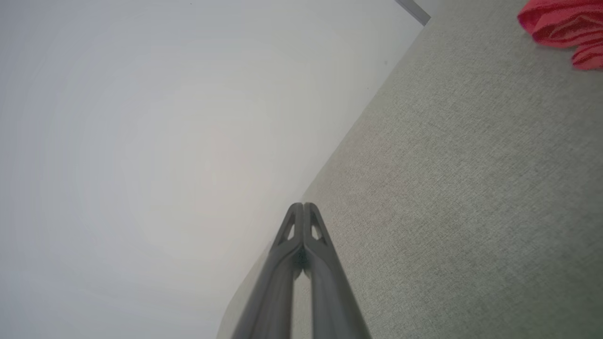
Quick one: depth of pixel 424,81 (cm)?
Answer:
27.4 centimetres
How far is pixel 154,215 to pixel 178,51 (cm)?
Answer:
42.1 centimetres
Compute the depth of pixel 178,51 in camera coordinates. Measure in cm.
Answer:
46.9 centimetres
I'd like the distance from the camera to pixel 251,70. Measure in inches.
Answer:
20.0 inches
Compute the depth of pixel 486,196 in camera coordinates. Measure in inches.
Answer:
6.1 inches
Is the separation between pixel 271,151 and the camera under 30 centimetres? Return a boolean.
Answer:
false
